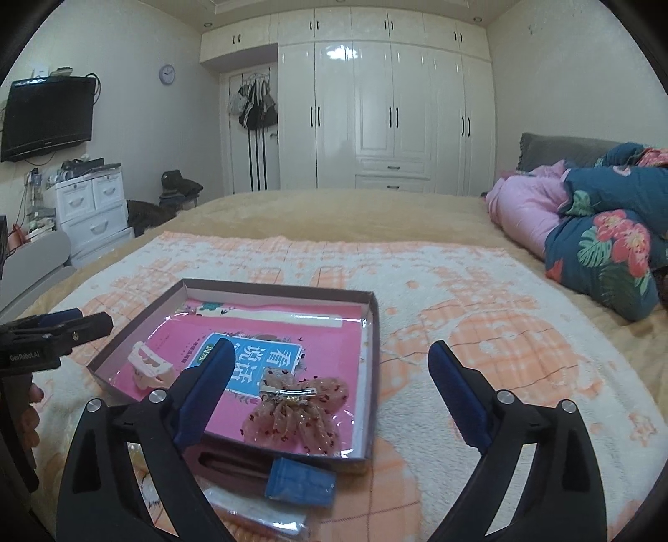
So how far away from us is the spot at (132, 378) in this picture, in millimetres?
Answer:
About 213 mm.
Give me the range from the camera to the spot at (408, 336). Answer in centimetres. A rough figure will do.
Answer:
About 30 cm.
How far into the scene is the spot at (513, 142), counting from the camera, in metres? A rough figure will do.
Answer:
About 1.78 m.
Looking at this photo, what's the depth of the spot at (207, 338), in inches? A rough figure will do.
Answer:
About 11 in.
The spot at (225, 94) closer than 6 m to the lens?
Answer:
Yes.
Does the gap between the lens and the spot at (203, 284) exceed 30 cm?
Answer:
Yes.
